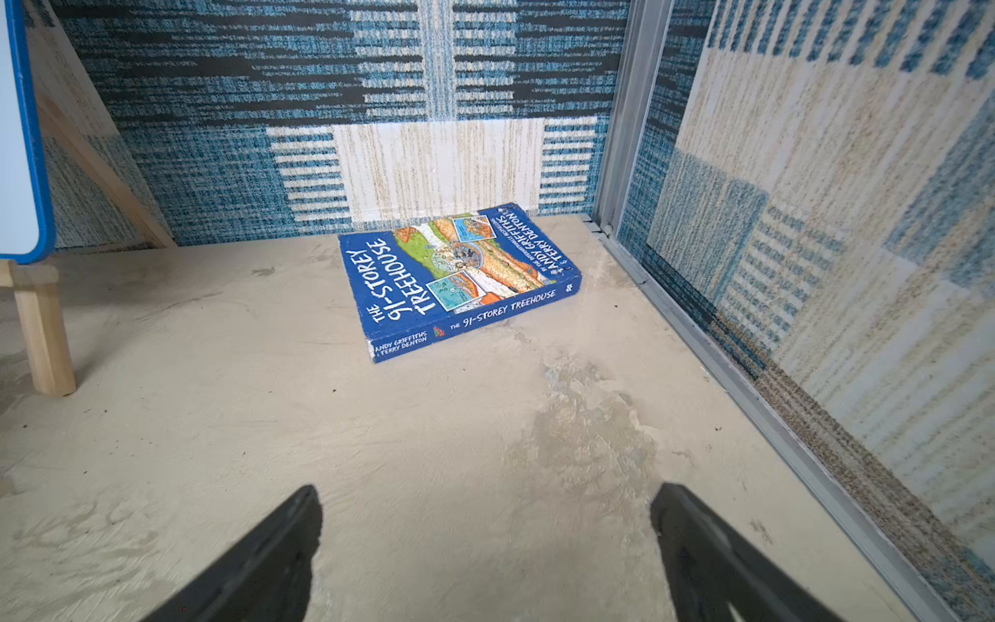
Tell me how far the end effector's fingertips are from the book. Round it. Write numbers in words.
nine inches

